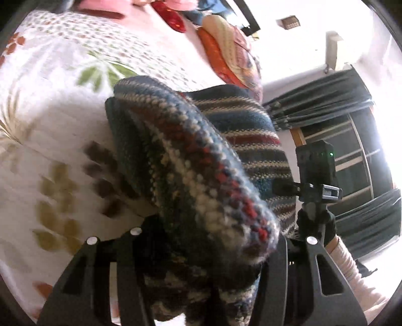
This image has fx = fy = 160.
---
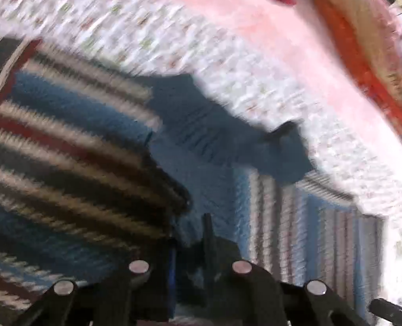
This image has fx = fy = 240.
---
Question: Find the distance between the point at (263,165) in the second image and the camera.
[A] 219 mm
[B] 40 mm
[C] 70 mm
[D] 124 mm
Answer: [A]

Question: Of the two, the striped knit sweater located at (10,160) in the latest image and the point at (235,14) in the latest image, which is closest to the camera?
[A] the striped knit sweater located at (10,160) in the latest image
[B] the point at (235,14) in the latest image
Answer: [A]

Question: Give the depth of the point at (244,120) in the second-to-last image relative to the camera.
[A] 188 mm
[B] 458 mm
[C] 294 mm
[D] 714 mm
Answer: [A]

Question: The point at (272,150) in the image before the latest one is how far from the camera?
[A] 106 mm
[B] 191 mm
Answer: [B]

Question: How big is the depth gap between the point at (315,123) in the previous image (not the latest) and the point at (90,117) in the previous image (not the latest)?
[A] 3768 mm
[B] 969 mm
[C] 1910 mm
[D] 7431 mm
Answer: [C]

